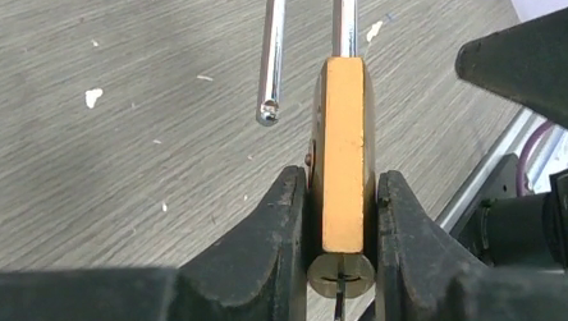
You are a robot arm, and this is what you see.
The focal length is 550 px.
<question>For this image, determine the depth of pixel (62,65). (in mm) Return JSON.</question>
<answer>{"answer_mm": 264}</answer>
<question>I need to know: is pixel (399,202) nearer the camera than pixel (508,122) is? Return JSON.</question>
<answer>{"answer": true}</answer>
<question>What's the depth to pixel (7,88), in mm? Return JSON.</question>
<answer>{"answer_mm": 247}</answer>
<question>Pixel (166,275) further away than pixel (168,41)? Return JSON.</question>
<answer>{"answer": false}</answer>
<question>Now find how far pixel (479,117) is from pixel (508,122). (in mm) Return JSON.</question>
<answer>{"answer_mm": 59}</answer>
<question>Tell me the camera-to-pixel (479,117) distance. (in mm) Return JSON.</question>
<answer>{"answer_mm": 507}</answer>
